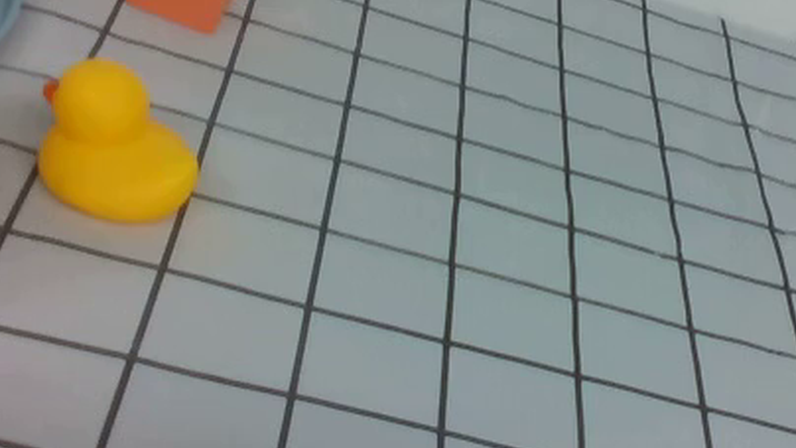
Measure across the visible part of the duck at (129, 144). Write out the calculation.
True size ≈ 4.6 cm
Endpoints: (51, 127), (195, 159)
Size in pixels = √((195 - 51)² + (159 - 127)²) = 148 px
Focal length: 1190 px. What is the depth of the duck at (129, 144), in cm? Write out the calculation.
Distance from the camera = focal length · true size / size in pixels = 1190 · 4.6 / 148 = 37.0 cm
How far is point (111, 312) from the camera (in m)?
0.357
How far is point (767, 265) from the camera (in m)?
0.502
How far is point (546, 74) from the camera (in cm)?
54.7
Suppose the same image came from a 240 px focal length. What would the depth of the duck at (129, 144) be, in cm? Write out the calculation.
Distance from the camera = focal length · true size / size in pixels = 240 · 4.6 / 148 = 7.5 cm
